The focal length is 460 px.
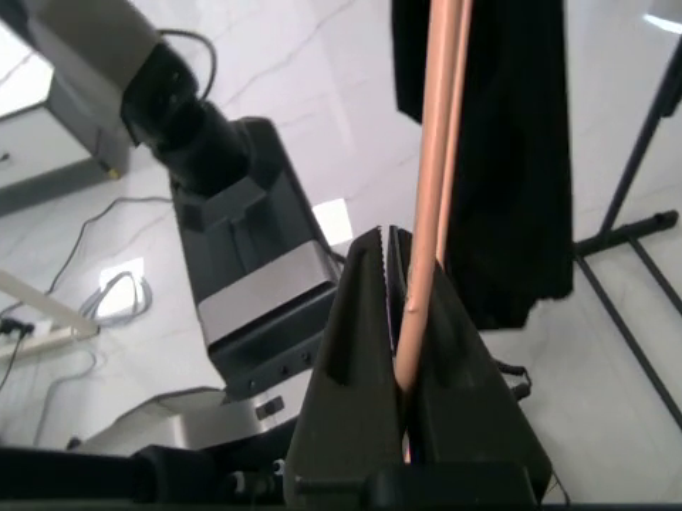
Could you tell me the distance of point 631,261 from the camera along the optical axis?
1.127 metres

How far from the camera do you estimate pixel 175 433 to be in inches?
14.44

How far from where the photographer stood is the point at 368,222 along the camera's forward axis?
1358 mm

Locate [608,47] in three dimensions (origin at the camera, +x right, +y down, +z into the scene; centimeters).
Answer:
(86.8, -67.5, 146.7)

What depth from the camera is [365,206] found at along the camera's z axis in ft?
4.560

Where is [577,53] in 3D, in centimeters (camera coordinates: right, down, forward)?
(77.7, -66.6, 149.1)

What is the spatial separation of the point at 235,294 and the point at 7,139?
145.7cm

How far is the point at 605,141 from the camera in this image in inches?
51.51

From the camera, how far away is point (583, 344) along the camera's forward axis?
106.3 centimetres

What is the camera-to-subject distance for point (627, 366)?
3.333ft

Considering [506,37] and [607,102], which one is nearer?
[506,37]

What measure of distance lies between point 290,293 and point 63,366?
1.266m

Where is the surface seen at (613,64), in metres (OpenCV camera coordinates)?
(0.858, -0.603, 1.428)

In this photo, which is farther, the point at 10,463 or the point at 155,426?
the point at 155,426

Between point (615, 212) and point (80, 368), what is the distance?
1.491 metres

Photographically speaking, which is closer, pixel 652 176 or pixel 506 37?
pixel 506 37

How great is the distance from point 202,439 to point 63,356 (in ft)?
4.147

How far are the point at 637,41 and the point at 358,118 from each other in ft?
3.024

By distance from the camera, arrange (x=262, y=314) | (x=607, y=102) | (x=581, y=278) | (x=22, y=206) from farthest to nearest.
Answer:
(x=22, y=206) > (x=607, y=102) > (x=581, y=278) > (x=262, y=314)

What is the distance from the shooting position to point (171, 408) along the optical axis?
1.296ft

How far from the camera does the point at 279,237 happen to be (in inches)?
18.15

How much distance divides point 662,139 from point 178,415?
1.434 metres

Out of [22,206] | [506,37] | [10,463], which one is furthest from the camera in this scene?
[22,206]
